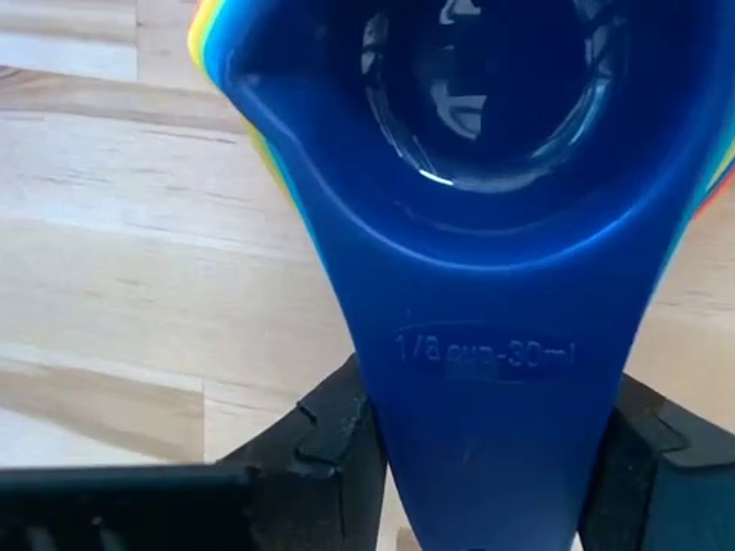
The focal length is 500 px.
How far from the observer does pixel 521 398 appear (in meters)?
0.07

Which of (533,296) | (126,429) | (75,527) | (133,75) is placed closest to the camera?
(75,527)

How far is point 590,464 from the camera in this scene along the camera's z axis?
7.1 cm

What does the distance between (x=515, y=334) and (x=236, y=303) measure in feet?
0.37

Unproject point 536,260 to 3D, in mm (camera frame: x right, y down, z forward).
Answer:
(21, -2, 59)

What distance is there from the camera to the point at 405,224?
6.6 centimetres

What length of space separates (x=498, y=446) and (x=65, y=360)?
0.531 feet

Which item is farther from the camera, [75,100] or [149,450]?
[149,450]

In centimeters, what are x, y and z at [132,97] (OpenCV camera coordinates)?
(-6.5, -5.0, 14.7)

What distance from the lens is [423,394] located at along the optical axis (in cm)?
7.0

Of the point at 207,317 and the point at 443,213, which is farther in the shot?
the point at 207,317

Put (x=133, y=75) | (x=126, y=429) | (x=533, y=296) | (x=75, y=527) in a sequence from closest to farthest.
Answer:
(x=75, y=527) → (x=533, y=296) → (x=133, y=75) → (x=126, y=429)

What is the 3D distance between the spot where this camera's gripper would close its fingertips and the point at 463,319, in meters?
0.05

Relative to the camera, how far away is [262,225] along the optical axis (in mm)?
149

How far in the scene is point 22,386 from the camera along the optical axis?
0.19 metres

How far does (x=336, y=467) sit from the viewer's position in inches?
2.30

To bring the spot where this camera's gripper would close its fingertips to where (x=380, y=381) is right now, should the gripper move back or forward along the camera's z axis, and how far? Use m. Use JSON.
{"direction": "back", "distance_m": 0.034}

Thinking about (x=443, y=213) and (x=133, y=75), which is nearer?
(x=443, y=213)

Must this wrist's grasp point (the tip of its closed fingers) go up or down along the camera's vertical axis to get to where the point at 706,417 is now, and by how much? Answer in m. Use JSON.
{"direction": "down", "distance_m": 0.023}

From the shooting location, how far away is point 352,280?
0.222 ft

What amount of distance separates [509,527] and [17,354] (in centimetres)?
17.6

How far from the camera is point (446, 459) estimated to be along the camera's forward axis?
75 mm

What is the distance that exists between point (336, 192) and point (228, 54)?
0.02 metres

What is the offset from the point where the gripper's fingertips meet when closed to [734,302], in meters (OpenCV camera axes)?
(0.077, -0.012, 0.017)

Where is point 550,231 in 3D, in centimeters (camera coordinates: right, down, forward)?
(2.3, -0.5, 6.0)
